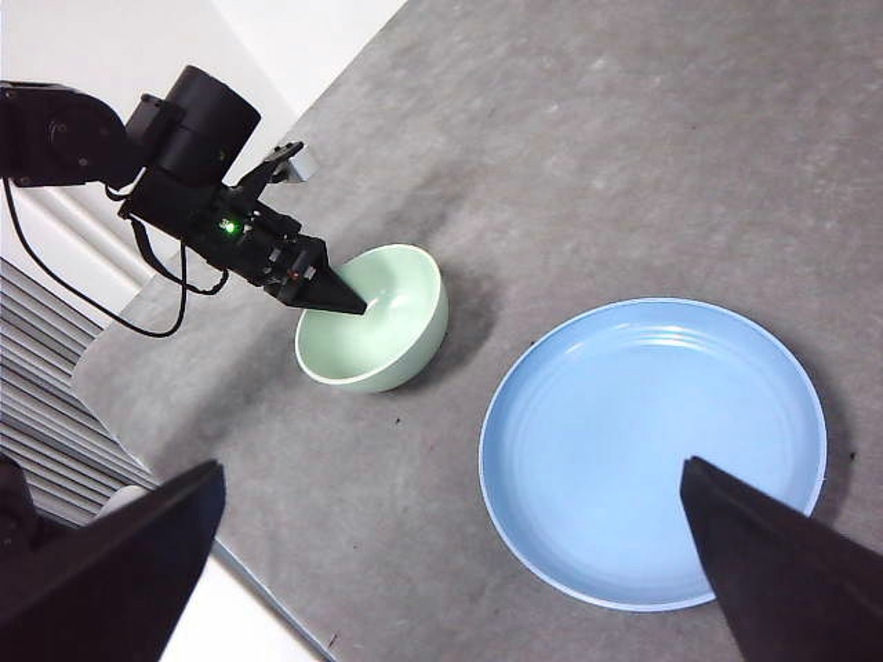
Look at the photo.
Question: Teleop check — nudging the hand 20cm forward, would it still be short of the bowl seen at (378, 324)? True or false?
Answer: true

Question: Would the hand remain short of the plate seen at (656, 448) following a 55cm forward move along its axis? True or false?
Answer: false

Question: How much left-right adjustment before the fingers are lined up with the bowl? (Unit: cm) Answer in a sentence.
Answer: The lateral move that lines the hand up with the bowl is 6.5cm to the left.

Question: how far left-right is the plate relative to the hand
(Unit: cm) Answer in a sentence.
Answer: To line the gripper up with the plate, it needs to move 12.3cm to the right.

